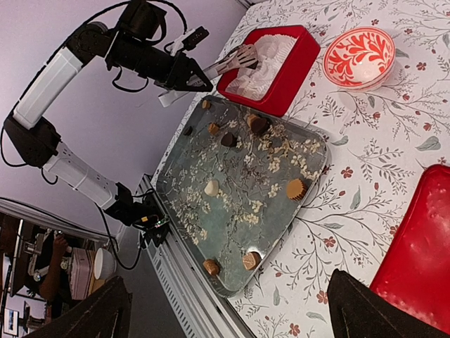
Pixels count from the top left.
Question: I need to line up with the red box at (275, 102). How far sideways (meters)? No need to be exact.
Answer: 0.09 m right

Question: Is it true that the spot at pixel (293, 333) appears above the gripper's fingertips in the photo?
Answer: no

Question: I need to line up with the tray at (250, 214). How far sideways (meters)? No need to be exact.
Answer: 0.04 m right

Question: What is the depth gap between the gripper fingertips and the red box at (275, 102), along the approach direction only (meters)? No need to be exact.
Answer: roughly 0.35 m

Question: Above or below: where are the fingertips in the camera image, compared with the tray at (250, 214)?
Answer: below

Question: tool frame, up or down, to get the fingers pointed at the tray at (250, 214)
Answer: down

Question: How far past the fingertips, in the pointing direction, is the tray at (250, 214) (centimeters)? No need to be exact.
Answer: roughly 26 cm

